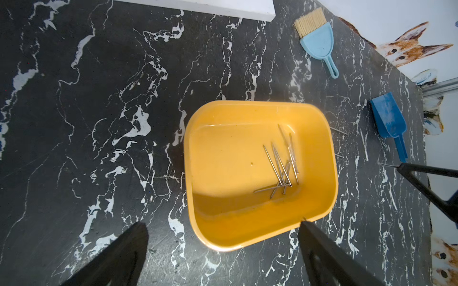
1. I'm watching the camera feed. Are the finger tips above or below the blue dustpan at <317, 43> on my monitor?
below
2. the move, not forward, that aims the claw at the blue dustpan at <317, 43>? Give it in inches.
right: 8.6 inches and up: 4.2 inches
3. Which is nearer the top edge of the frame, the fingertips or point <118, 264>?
the fingertips
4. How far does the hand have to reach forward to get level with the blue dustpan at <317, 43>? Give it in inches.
14.3 inches
